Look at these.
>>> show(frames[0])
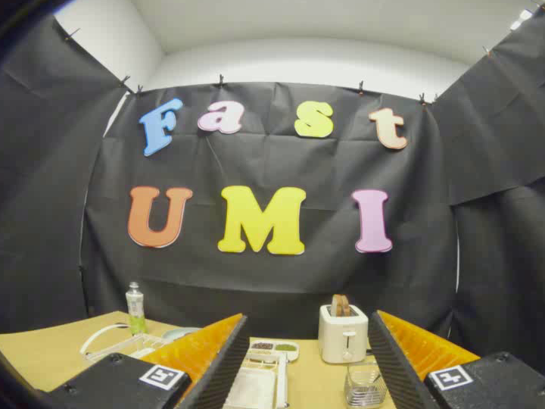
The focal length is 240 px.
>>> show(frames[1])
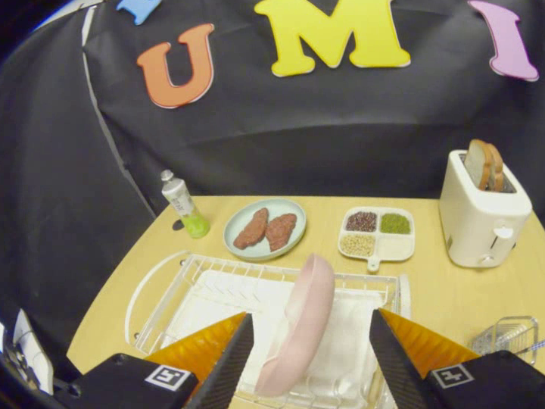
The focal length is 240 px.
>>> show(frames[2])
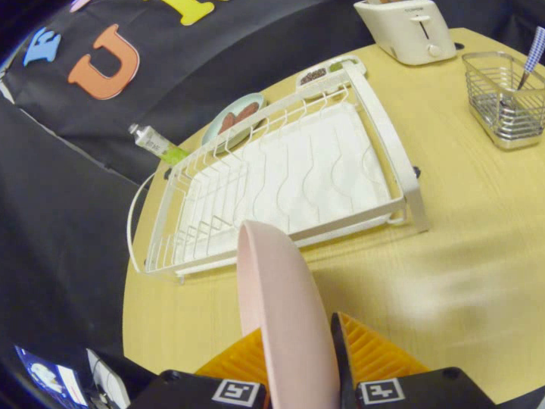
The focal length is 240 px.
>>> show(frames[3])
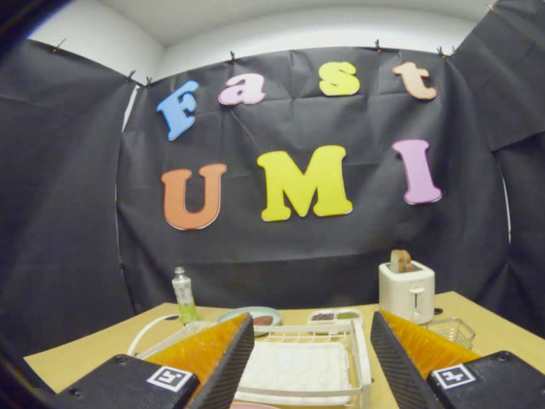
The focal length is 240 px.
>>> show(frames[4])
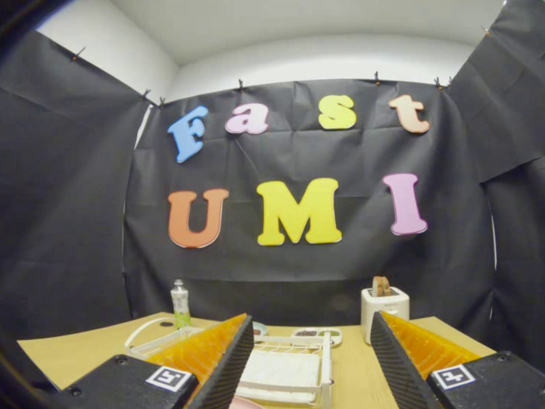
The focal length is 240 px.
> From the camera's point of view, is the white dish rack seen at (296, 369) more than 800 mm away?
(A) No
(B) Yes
A
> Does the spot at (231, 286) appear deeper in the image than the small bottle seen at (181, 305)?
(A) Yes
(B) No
A
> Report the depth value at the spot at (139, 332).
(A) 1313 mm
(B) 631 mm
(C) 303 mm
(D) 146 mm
B
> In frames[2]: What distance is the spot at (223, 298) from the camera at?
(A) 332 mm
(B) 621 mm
A
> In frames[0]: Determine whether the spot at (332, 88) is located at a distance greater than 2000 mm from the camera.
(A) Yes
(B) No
B
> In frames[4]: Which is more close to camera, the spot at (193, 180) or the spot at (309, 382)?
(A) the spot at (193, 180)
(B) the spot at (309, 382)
B
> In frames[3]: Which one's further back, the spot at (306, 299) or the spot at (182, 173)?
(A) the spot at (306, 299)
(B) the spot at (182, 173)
B
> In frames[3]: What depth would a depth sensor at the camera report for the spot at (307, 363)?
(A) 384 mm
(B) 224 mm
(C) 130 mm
A
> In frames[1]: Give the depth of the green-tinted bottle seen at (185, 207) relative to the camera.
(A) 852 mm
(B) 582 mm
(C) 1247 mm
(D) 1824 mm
B
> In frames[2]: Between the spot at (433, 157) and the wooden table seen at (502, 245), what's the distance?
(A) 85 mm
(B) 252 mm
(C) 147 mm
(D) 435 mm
C
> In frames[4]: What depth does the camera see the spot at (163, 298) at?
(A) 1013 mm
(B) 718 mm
A
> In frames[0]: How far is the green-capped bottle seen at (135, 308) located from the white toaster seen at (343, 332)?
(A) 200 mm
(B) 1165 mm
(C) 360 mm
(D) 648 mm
D
